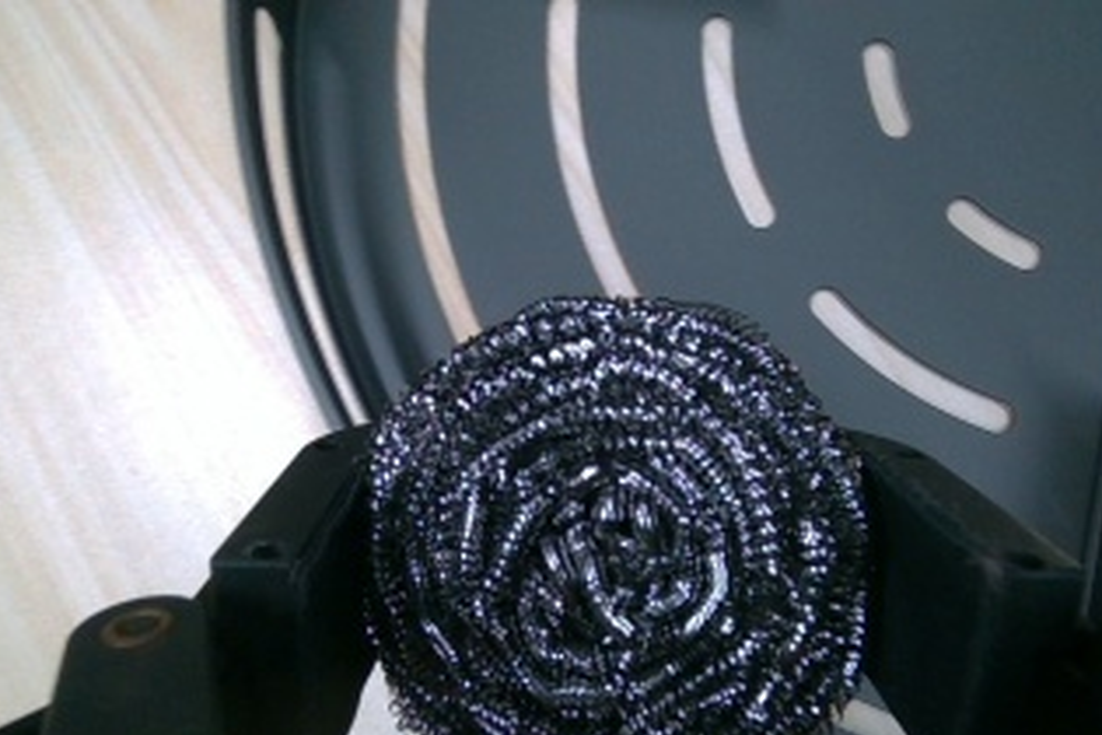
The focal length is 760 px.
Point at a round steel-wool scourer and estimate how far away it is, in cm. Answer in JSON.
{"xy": [617, 603], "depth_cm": 7.4}
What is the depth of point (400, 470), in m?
0.081
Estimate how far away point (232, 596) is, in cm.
6.8
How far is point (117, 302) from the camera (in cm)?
20.5
